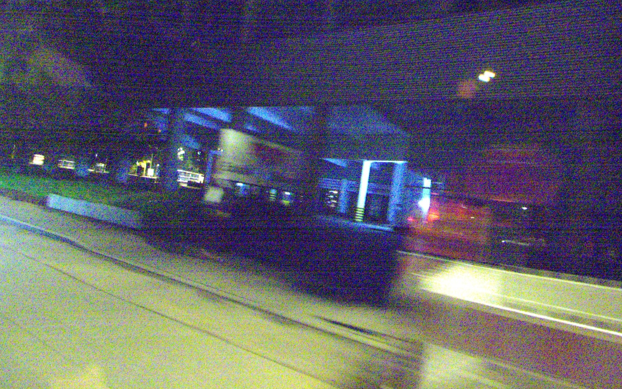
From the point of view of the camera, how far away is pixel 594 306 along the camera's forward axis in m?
3.62

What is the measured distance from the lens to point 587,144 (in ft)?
31.1

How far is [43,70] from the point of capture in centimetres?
1428

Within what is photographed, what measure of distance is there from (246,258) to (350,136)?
19445 millimetres

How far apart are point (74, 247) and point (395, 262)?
795 centimetres

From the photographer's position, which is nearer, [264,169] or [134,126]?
[264,169]

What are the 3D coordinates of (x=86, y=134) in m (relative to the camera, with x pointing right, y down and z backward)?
(-8.57, -2.20, -14.31)

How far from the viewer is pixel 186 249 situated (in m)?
8.92

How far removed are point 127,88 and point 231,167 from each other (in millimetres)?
7032

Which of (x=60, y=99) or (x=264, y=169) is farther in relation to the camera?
(x=60, y=99)

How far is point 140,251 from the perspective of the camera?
811cm

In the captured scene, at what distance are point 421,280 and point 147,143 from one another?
1271 cm

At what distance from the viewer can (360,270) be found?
8608 millimetres

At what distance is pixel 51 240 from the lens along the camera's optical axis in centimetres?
845

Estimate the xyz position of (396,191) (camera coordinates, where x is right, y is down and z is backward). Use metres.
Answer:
(8.47, -0.31, -35.42)

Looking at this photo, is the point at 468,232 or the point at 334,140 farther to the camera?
the point at 334,140

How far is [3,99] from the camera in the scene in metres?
16.3

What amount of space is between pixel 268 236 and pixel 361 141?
724 inches

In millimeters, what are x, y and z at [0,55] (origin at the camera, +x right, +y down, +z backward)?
(-14413, -6187, -17650)

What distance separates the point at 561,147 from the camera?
18.2 m

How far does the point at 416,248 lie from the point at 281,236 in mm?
5766

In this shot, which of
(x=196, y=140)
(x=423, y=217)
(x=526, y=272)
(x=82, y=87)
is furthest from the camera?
(x=196, y=140)

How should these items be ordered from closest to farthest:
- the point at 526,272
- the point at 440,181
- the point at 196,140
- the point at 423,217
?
the point at 526,272, the point at 423,217, the point at 440,181, the point at 196,140
